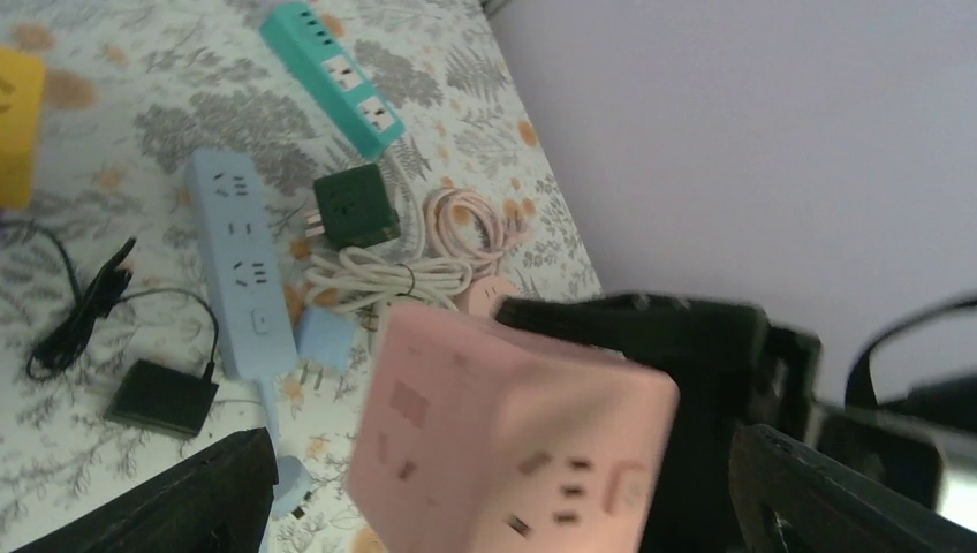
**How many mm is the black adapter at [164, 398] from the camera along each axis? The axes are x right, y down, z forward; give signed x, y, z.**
(-195, 74, 295)

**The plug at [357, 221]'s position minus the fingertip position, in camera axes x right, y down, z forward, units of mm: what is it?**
(-110, -78, 309)

